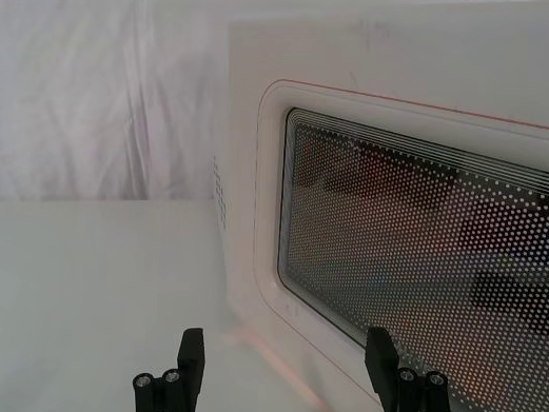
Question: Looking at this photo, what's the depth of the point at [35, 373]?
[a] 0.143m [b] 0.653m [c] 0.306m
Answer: c

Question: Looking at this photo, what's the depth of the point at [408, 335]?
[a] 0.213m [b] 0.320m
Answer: a

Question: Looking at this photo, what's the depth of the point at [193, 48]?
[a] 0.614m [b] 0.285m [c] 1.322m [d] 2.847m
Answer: a

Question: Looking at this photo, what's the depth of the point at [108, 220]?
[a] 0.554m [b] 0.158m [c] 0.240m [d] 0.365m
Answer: a

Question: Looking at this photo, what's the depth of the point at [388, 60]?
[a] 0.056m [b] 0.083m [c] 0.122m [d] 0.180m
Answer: d

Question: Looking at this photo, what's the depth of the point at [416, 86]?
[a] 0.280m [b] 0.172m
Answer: b

